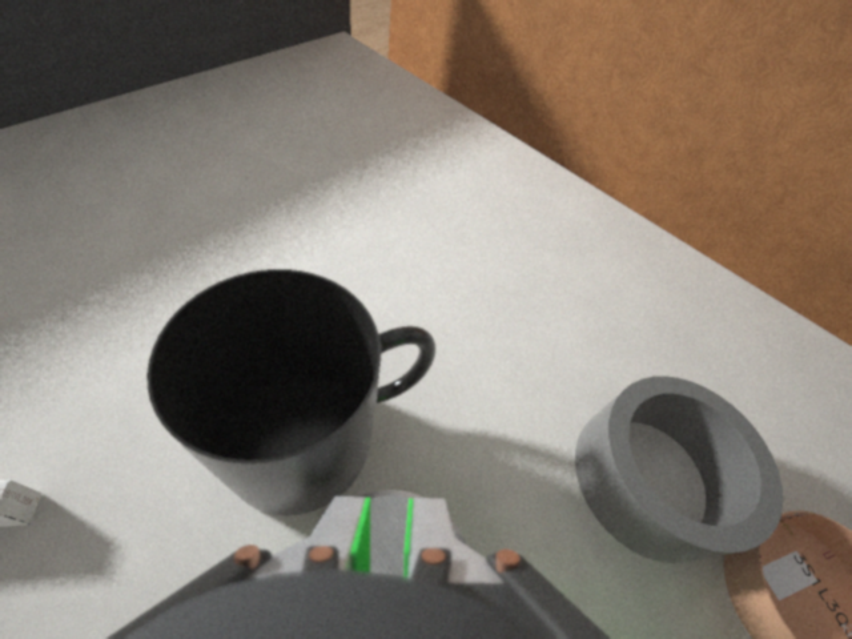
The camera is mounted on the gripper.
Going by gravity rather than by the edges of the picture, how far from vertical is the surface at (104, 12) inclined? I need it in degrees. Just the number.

0

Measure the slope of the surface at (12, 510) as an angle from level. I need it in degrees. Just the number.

90

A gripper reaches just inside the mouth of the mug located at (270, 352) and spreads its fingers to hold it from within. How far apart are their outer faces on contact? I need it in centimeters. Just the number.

9

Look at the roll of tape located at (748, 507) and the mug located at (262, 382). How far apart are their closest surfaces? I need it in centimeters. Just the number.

11

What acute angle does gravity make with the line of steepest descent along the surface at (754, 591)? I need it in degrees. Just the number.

1

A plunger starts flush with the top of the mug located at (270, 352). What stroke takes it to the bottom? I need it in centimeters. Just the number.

10

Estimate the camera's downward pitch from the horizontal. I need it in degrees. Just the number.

54

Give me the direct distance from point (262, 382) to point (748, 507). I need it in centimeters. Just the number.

30

